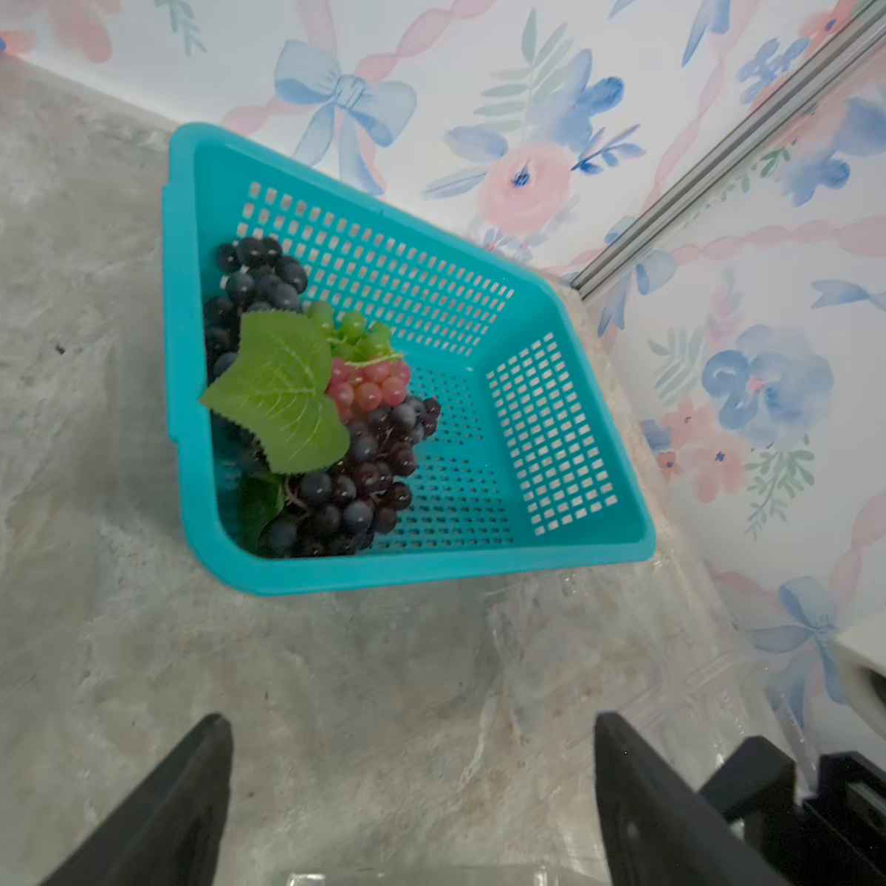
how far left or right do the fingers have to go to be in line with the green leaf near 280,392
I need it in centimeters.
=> Close to 6.4 cm to the left.
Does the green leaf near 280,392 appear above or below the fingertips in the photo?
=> In the photo, the green leaf near 280,392 is above the fingertips.
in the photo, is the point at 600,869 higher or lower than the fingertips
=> The point at 600,869 is lower in the photo.
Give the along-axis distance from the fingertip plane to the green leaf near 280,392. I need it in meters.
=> About 0.159 m along the axis.
